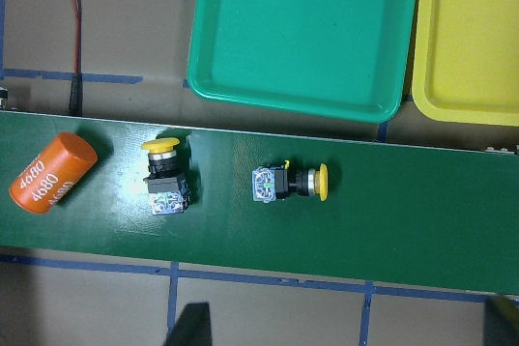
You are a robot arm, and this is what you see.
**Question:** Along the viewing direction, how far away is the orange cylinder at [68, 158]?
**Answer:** 46.4 centimetres

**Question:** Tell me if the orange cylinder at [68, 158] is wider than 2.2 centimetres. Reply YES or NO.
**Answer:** YES

